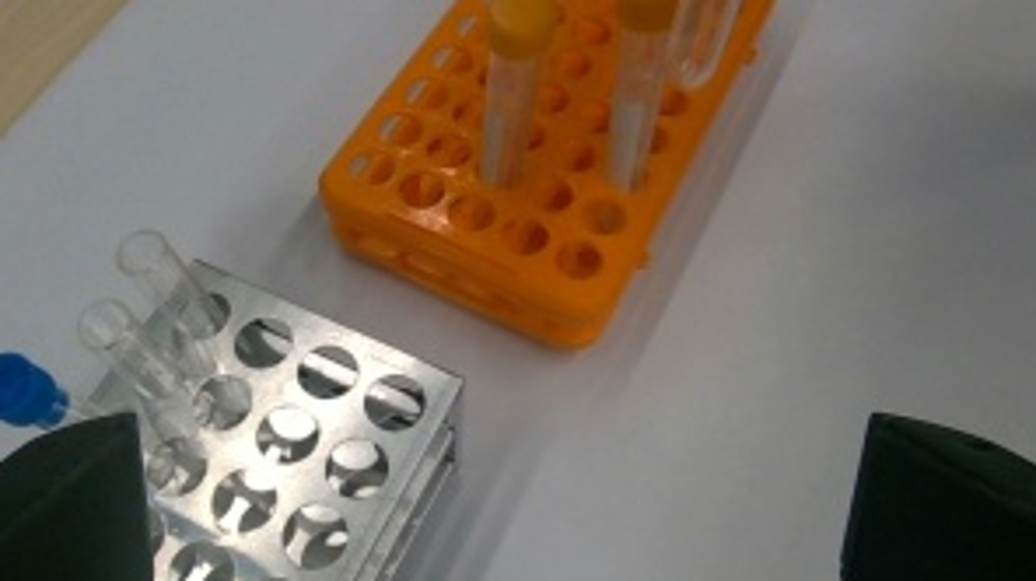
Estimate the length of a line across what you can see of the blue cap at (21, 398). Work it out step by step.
True size ≈ 1.6 cm
Edges: (21, 358), (21, 425)
Size in pixels = 425 - 358 = 67 px
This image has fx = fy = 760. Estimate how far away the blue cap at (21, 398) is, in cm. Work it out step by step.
Depth = focal length × true size / size in pixels = 760 × 1.6 / 67 = 18.1 cm
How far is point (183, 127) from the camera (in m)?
0.375
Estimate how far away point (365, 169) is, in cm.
30.5
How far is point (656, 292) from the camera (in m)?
0.330
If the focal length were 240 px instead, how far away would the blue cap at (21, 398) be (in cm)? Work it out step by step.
Depth = focal length × true size / size in pixels = 240 × 1.6 / 67 = 5.7 cm
